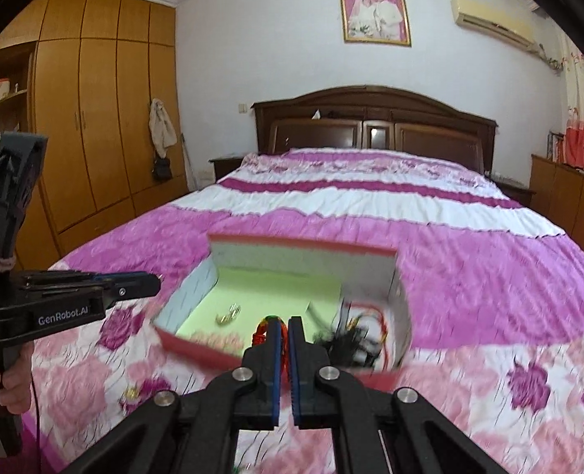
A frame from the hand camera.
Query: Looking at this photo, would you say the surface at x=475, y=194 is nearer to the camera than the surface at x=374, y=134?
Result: yes
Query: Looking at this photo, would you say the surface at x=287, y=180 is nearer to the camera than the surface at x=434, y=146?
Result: yes
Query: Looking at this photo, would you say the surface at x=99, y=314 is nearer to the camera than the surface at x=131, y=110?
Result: yes
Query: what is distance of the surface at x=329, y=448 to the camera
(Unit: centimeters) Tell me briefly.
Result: 15.2 centimetres.
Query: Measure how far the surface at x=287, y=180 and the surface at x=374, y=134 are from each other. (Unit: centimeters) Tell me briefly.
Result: Approximately 102.2 centimetres.
